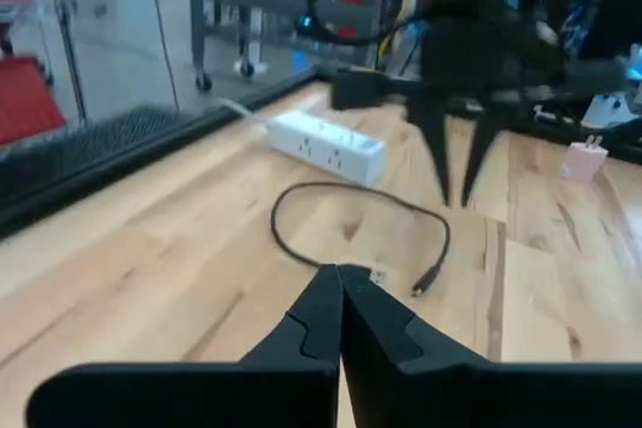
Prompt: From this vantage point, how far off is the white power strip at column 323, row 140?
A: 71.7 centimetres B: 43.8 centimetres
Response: B

